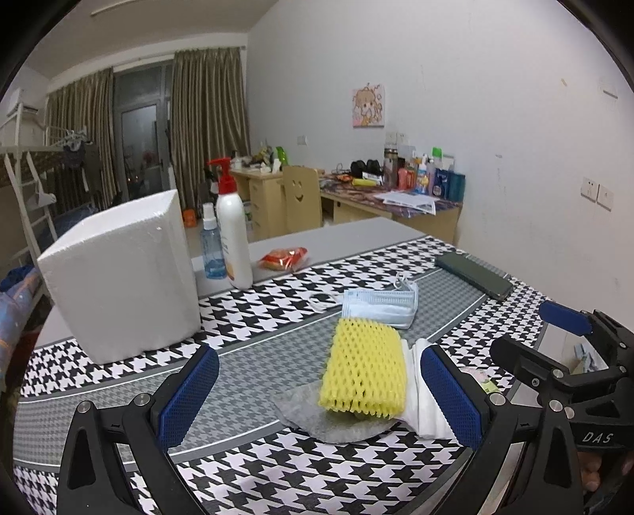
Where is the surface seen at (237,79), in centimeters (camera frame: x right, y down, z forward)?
(-121.2, -294.6, 261.8)

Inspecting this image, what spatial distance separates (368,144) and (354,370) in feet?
5.257

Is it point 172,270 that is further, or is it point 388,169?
point 388,169

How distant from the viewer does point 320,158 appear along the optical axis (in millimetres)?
1916

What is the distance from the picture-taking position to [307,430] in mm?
163

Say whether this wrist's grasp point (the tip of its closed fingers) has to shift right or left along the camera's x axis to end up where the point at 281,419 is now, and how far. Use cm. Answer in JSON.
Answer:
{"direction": "left", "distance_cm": 3.1}

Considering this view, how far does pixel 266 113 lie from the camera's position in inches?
98.38

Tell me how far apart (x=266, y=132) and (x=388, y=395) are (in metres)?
3.195

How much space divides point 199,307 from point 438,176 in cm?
118.2

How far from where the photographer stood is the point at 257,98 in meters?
2.583

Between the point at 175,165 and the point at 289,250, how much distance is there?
342.0 cm

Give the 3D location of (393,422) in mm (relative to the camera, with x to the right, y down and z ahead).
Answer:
(58, 113, 157)

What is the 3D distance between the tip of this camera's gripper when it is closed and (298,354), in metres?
0.138

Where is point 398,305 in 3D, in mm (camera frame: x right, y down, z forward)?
(96, 36, 284)

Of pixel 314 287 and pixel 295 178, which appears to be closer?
pixel 314 287

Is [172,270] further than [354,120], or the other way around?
[354,120]

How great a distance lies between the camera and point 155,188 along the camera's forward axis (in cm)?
288.1

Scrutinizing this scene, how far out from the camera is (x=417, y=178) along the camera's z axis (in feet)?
3.609

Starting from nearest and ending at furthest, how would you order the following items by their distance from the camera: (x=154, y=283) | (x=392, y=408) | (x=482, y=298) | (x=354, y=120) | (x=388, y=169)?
(x=392, y=408) < (x=154, y=283) < (x=482, y=298) < (x=388, y=169) < (x=354, y=120)

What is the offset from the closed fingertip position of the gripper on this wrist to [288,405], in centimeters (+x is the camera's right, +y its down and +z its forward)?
(-2.5, 7.3, 5.2)

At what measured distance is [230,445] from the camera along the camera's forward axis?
15.9cm

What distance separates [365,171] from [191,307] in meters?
1.273

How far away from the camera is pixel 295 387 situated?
21.8cm

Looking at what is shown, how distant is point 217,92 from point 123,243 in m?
3.796

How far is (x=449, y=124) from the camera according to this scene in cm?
92.3

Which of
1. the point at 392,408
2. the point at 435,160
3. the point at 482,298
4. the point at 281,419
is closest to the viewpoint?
the point at 392,408

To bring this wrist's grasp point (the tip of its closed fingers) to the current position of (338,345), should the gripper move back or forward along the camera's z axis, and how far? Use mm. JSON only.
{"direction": "forward", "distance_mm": 77}
